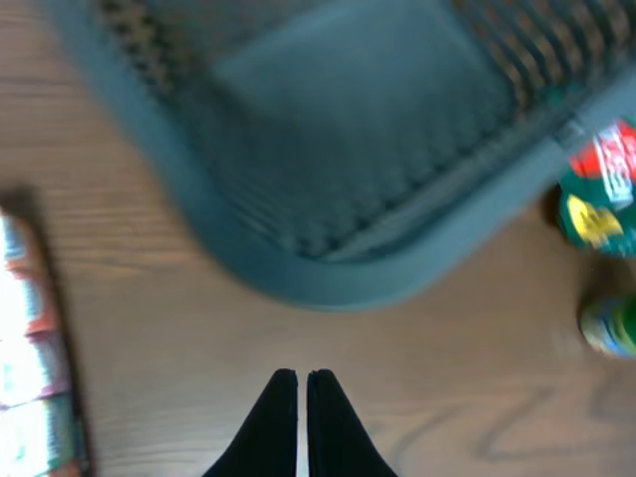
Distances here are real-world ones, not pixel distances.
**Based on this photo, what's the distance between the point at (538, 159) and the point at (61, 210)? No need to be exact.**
Roughly 42 cm in a straight line.

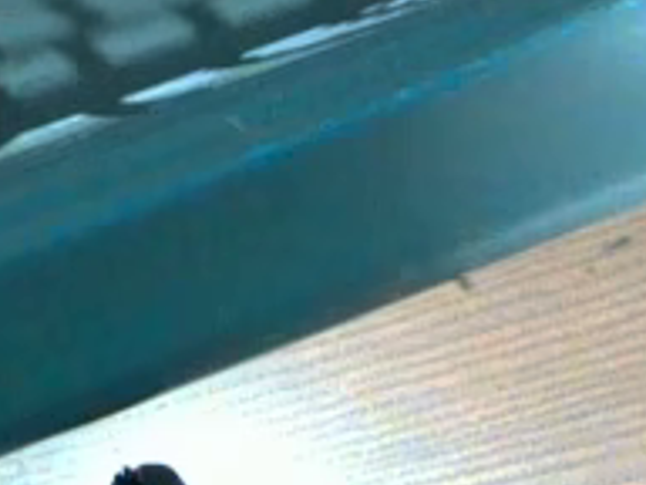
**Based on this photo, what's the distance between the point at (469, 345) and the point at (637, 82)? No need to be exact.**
Roughly 30 cm in a straight line.

